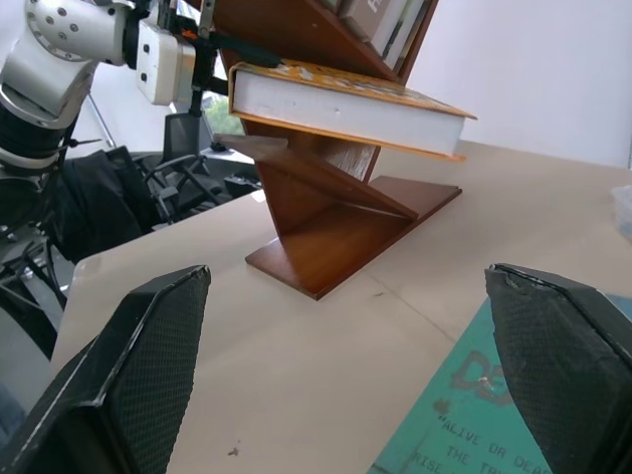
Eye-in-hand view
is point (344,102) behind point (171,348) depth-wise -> Yes.
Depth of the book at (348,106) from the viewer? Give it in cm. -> 32.3 cm.
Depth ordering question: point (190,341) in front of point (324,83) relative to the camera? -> Yes.
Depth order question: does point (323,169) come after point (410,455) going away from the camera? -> Yes.
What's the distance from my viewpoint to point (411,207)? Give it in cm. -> 57.0 cm.
